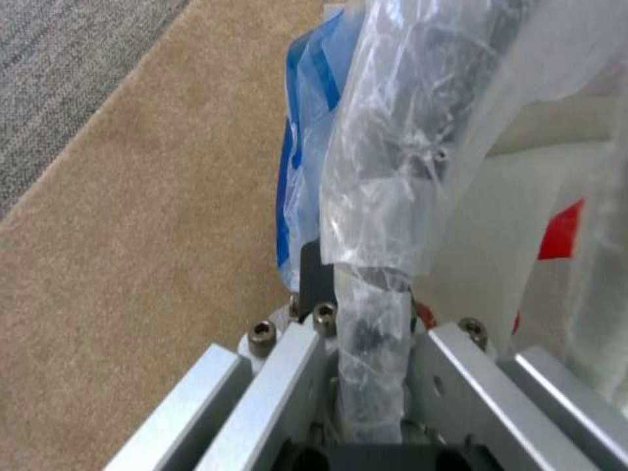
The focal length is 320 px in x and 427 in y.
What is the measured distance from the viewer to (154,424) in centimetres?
6.5

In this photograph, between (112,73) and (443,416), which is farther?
(112,73)

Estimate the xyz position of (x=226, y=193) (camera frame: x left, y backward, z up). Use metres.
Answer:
(0.114, -0.423, 0.044)

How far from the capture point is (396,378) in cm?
9.3

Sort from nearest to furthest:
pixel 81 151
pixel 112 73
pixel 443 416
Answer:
pixel 443 416 → pixel 81 151 → pixel 112 73

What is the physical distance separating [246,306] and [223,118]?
201 mm

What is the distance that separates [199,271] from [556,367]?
0.369 meters

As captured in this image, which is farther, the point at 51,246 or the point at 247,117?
the point at 247,117

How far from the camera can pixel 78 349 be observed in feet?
1.082

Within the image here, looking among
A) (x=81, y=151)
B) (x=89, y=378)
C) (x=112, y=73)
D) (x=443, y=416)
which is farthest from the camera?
(x=112, y=73)

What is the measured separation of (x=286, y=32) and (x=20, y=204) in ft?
1.310

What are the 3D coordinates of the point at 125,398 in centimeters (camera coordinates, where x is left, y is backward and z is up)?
(19.7, -33.3, -12.7)

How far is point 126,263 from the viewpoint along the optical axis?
1.193ft

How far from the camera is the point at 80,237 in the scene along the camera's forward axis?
35.4 cm

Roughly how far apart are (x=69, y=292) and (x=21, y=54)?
264 millimetres

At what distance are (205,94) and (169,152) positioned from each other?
85 millimetres

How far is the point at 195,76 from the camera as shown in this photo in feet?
1.477

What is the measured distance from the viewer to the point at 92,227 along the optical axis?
361 millimetres

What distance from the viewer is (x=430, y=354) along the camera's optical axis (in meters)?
0.090

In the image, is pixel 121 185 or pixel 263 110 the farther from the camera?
pixel 263 110

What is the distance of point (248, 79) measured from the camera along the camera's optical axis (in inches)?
18.88

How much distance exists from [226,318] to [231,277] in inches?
1.50

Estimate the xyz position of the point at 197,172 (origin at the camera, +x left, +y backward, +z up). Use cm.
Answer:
(15.1, -41.7, 6.4)
